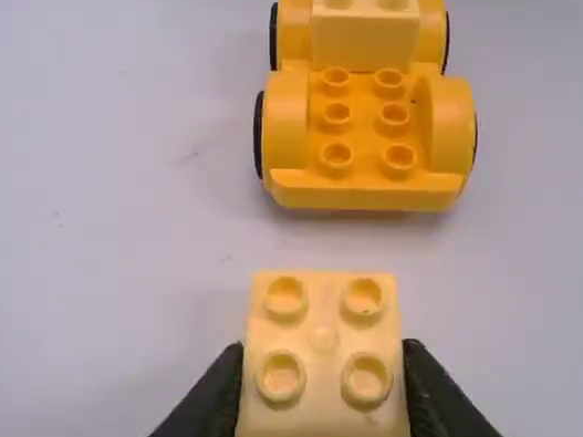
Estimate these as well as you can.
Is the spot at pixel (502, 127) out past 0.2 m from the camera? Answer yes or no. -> No
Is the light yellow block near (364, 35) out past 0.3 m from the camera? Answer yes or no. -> No
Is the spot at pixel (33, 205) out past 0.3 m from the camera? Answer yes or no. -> No
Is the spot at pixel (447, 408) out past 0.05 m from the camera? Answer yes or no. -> Yes
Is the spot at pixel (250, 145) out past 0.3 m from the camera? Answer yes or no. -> No
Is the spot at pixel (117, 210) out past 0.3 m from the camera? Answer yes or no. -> No
